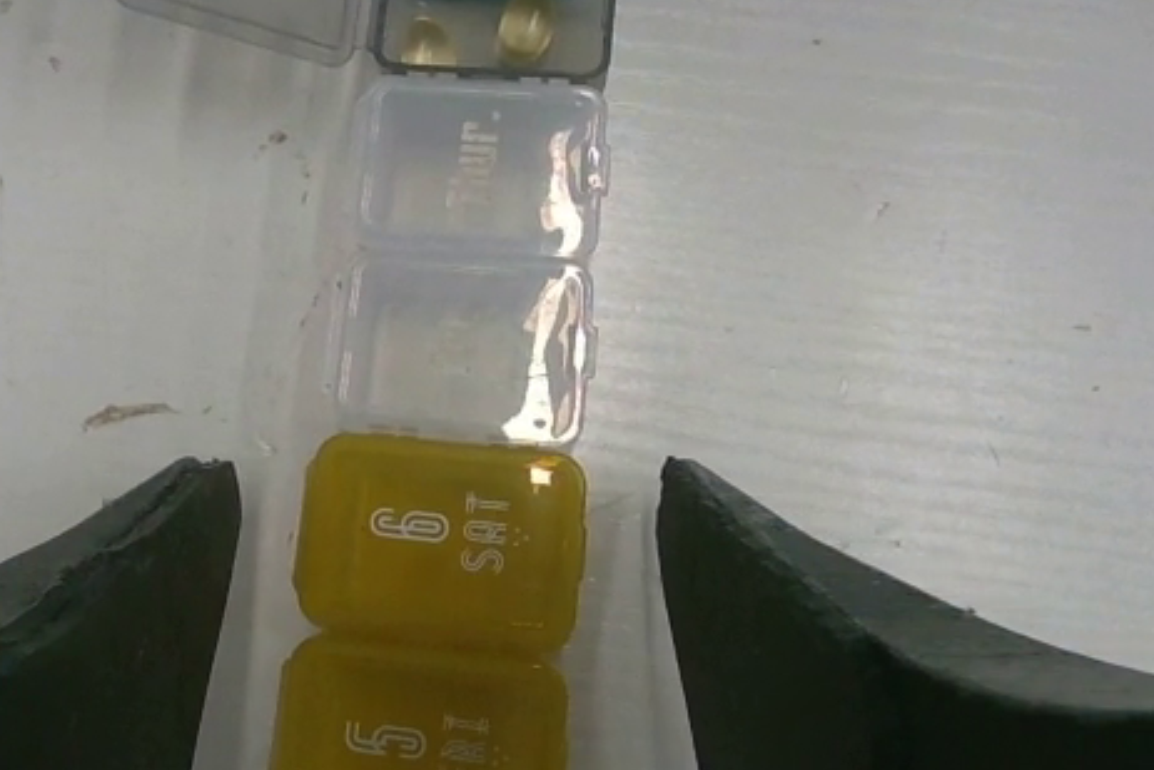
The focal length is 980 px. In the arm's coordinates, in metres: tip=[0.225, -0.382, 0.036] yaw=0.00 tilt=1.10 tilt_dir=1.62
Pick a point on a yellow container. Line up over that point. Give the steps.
Yellow container: at (410, 753)
Where the gripper would land: (442, 484)
Offset right in the image ≈ -0.004 m
Offset up in the image ≈ -0.038 m
Image right, in the arm's axes = (cos(yaw), sin(yaw)) = (cos(0.00), sin(0.00)) = (1.000, 0.000)
Image up, in the arm's axes = (-sin(yaw), cos(yaw)) = (0.000, 1.000)
Move = offset right * image right + offset up * image up = -0.004 * (1.000, 0.000) + (-0.038) * (0.000, 1.000) = (-0.004, -0.038) m
New position = tip + move = (0.225, -0.382) + (-0.004, -0.038) = (0.221, -0.420) m
Distance to move = sqrt((-0.004)^2 + (-0.038)^2) = 0.038 m
Already lined up (within 0.02 m)? 0.038 >= 0.02, so no
